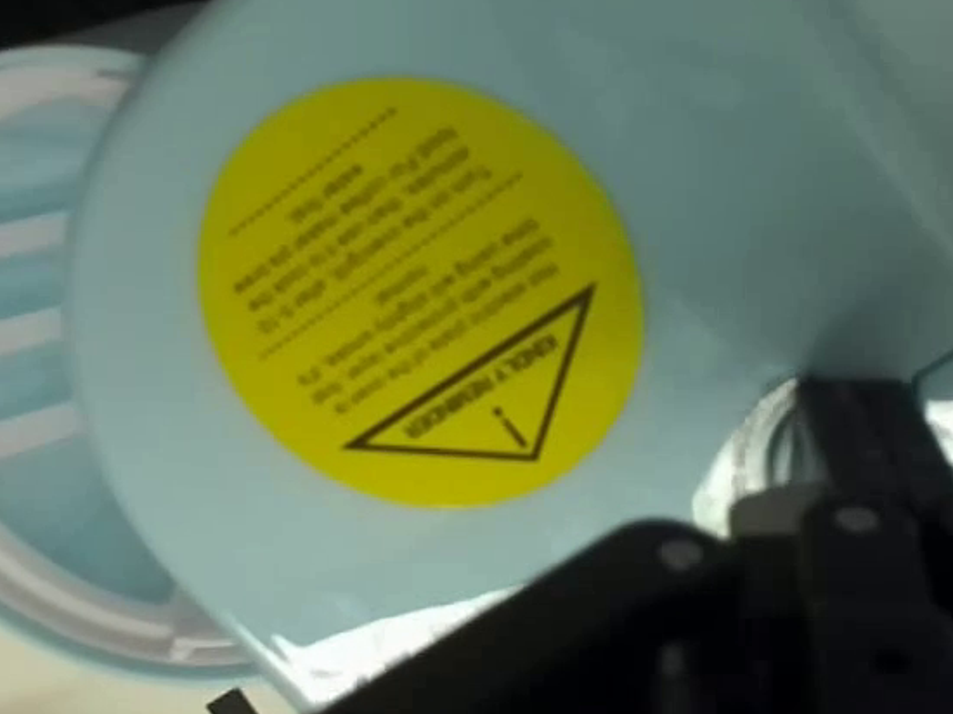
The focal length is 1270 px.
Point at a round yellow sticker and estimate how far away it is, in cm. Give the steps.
Location: (427, 290)
Edge pixels: (200, 293), (640, 293)
Apparent size = 640 - 200 = 440 px
Real size ≈ 6.4 cm
Distance from the camera = focal length × real size / apparent size = 1270 × 6.4 / 440 = 18.5 cm
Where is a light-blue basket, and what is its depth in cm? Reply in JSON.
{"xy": [2, 344], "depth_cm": 23.5}
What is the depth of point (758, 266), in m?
0.169
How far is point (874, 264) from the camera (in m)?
0.166
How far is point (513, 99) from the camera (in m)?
0.165
